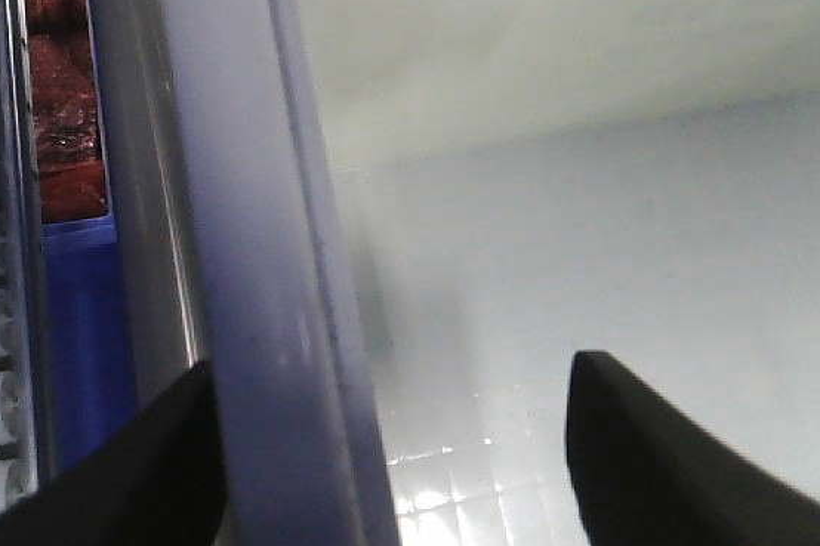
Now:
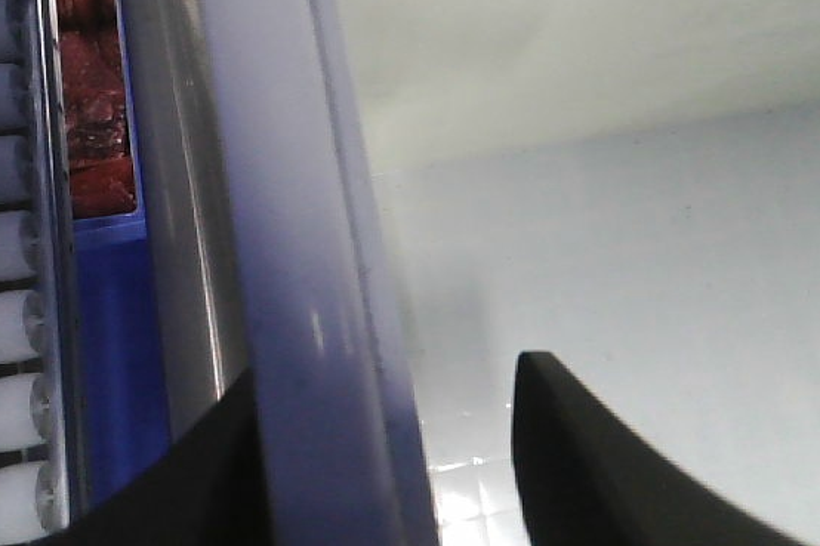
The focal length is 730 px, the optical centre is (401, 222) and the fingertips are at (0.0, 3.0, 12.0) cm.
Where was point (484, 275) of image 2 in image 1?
[455, 271]
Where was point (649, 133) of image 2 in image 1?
[611, 130]
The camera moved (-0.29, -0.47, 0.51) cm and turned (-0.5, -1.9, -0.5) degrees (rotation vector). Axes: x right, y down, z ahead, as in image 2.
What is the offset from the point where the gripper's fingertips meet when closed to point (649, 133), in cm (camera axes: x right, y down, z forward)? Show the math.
Same point in image 1: (611, 130)
Lens distortion: small
Corrected for the turn = (611, 130) rotated by (0.5, 1.9, 0.5) degrees = (639, 125)
Shift in x = 639 - 649 = -10 px
Pixels from centre = 639 - 401 = 238 px
Depth = (focal length * move right - pixels from centre * move ahead) / shift = (730 * (-0.29) - 238 * 0.51) / (-10) = (-211.7 - 121.38) / (-10) = -333.08 / (-10) = 33.3 cm
Right of the camera = (x - centre x) * depth / focal length = (649 - 401) * 33.3 / 730 = 11.3 cm
Down from the camera = (y - centre y) * depth / focal length = (133 - 222) * 33.3 / 730 = -4.1 cm
Offset = (right, down, depth) - fingertips = (11.3, -4.1, 33.3) - (0.0, 3.0, 12.0) = (11.3, -7.1, 21.3) cm
Would the fingertips close on that exact spot? no
